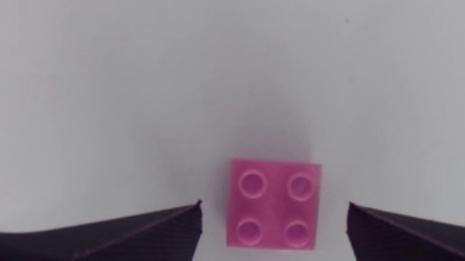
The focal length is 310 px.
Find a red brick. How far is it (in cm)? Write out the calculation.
Pixel: (275, 205)
Edges: (228, 202), (318, 207)
Apparent span = sqrt((318 - 228)^2 + (207 - 202)^2) = 90 px
Real span: about 3.0 cm
Distance from the camera = focal length * real span / apparent span = 310 * 3.0 / 90 = 10.3 cm
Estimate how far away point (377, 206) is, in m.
0.13
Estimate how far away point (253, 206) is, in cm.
10.2
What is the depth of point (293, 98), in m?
0.13
